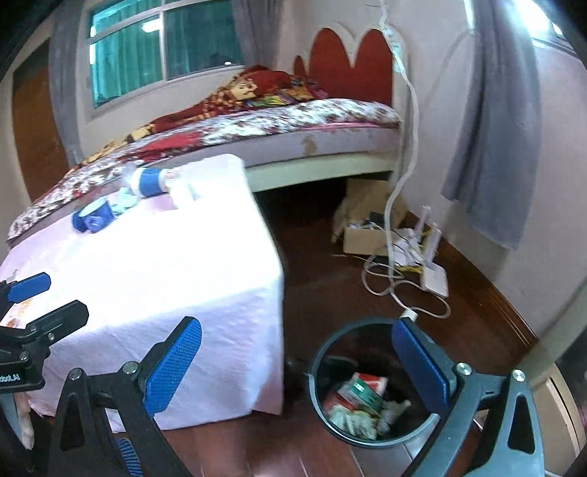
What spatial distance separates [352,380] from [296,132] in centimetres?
76.0

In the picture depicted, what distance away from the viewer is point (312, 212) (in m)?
1.201

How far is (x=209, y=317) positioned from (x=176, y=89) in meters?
2.185

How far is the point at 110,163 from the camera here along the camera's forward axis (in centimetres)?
57.3

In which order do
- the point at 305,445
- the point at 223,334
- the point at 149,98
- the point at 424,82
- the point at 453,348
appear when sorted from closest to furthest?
the point at 223,334, the point at 305,445, the point at 453,348, the point at 424,82, the point at 149,98

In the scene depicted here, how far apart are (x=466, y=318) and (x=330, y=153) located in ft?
2.591

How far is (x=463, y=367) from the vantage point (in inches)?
2.26

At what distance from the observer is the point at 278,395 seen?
38.3 centimetres

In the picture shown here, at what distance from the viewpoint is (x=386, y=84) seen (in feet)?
2.655

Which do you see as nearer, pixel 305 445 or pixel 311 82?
pixel 305 445

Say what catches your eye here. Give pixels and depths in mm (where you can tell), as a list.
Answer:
- bed [278,121]: 711 mm
- black trash bin [332,344]: 368 mm
- router [433,279]: 706 mm
- grey curtain [495,136]
- cardboard box [368,234]: 849 mm

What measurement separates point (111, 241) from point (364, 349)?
54.9 centimetres

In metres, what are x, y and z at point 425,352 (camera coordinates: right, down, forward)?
(0.053, 0.044, 0.072)

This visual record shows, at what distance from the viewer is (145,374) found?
5.8cm

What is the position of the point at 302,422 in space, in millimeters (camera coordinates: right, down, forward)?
(20, 441, 421)

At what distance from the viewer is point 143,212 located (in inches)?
15.52

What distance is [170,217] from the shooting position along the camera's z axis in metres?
0.354

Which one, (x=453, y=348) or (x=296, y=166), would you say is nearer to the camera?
(x=453, y=348)
